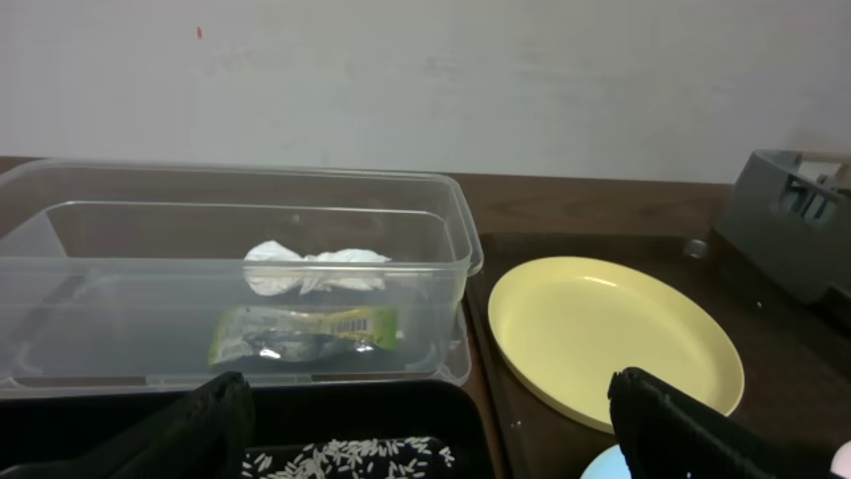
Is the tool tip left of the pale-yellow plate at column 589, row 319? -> Yep
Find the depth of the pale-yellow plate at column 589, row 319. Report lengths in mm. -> 361
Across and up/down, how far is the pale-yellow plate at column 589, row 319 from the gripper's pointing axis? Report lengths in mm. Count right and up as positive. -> 134, -147
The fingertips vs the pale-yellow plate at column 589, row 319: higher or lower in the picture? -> Lower
